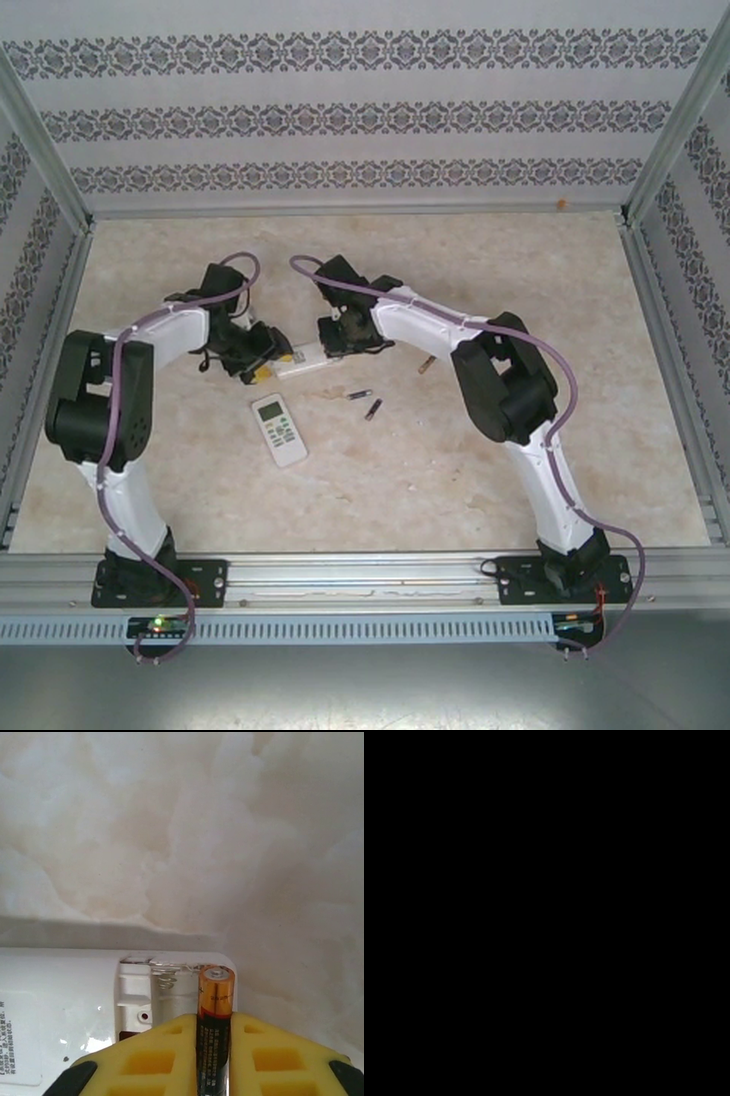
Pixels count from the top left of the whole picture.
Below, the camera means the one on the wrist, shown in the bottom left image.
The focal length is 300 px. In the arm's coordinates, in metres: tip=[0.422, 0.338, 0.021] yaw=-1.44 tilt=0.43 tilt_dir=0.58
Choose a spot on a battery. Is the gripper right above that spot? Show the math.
Battery: pixel (216, 993)
Going straight down, the gripper lands at: (213, 1030)
Offset right in the picture ≈ 0.003 m
Offset up in the picture ≈ 0.014 m
Picture right, in the arm's axes = (cos(yaw), sin(yaw)) = (cos(-1.44), sin(-1.44)) = (0.130, -0.991)
Picture up, in the arm's axes = (-sin(yaw), cos(yaw)) = (0.991, 0.130)
Move = offset right × picture right + offset up × picture up = 0.003 × (0.130, -0.991) + 0.014 × (0.991, 0.130) = (0.014, -0.001) m
Target = tip + move = (0.422, 0.338) + (0.014, -0.001) = (0.436, 0.337) m
Distance to move = √(0.014² + (-0.001)²) = 0.014 m
Lined up (within 0.02 m)? 0.014 < 0.02, so yes
